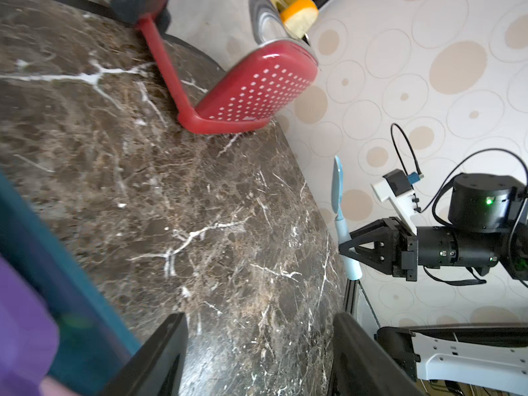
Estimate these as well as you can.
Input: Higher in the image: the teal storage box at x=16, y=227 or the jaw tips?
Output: the teal storage box at x=16, y=227
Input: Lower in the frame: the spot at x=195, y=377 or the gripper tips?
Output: the spot at x=195, y=377
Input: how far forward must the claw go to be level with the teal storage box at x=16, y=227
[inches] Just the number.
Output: 2.0
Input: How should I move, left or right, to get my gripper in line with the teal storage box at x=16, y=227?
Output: left
